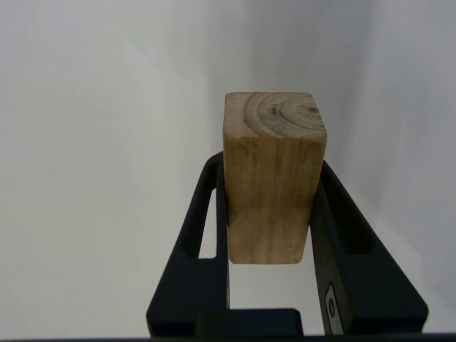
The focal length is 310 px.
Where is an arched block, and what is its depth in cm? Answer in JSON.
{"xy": [273, 175], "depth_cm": 9.4}
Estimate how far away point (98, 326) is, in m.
0.28
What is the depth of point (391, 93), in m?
0.17
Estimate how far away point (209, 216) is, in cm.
21.6
